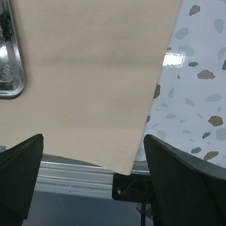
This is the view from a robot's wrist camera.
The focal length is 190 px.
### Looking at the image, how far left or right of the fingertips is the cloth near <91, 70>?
left by 0.003 m

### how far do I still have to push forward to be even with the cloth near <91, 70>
0.114 m

